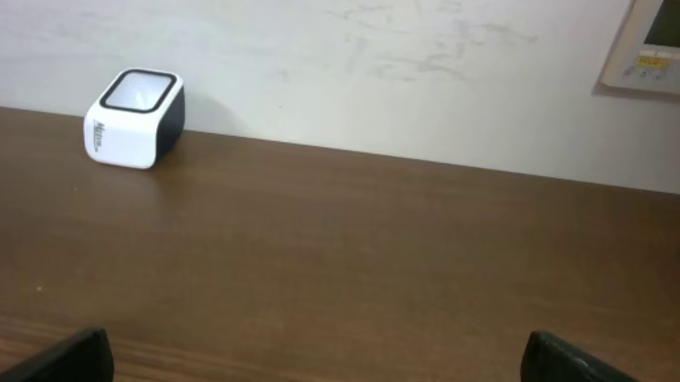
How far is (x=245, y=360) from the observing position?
0.947ft

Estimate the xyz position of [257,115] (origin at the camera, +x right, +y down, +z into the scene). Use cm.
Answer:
(-12.1, -11.0, 61.2)

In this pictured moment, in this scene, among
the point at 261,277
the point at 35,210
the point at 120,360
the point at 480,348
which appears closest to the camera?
the point at 120,360

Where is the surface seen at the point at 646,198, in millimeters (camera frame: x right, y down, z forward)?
(435, 11, 622)

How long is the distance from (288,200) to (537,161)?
380 mm

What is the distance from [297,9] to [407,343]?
0.424m

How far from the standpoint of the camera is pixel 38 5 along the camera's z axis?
21.55 inches

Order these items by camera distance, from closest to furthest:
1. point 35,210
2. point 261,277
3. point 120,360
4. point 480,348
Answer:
point 120,360
point 480,348
point 261,277
point 35,210

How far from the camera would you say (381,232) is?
454mm

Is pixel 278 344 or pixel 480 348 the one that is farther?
pixel 480 348

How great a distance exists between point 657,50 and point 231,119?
1.839 feet

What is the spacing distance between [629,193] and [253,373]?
1.984ft

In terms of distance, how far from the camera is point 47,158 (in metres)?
0.493

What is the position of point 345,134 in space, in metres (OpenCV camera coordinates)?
(0.008, -0.082, 0.622)

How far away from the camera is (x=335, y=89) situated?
58.9 cm

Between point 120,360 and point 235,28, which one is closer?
point 120,360

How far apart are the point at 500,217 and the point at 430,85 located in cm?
19.9

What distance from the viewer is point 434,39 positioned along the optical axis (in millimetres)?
554

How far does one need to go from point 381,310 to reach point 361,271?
0.049m

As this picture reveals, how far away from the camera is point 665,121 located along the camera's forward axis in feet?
1.956

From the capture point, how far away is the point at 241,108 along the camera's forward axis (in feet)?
1.993

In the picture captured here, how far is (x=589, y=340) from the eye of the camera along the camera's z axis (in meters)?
0.356
